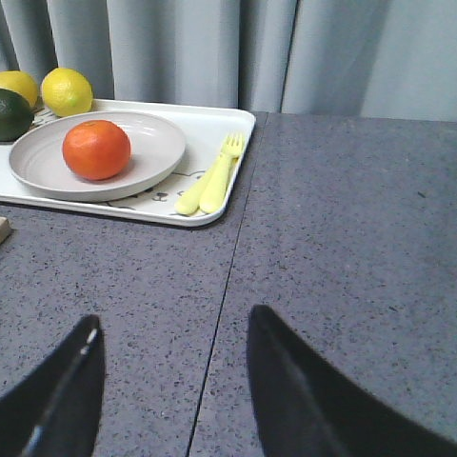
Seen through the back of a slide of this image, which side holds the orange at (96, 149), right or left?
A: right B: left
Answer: A
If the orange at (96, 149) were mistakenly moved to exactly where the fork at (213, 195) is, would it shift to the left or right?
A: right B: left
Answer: A
